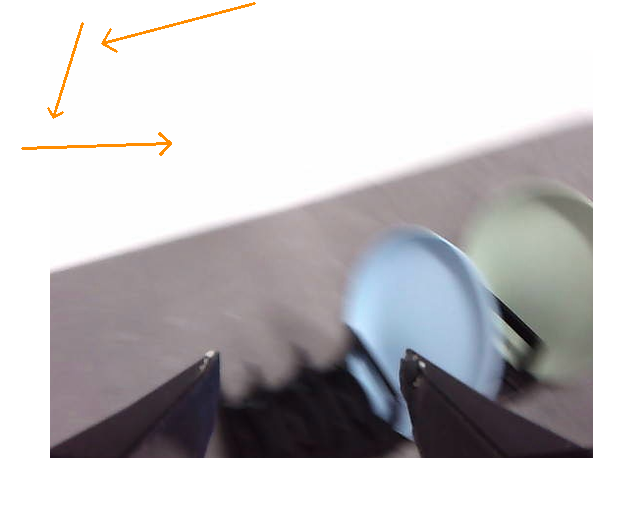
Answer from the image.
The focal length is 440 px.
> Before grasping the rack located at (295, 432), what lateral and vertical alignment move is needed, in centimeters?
Left: 1.7 centimetres / down: 25.0 centimetres.
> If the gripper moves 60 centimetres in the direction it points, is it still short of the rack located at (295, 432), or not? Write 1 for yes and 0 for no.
0
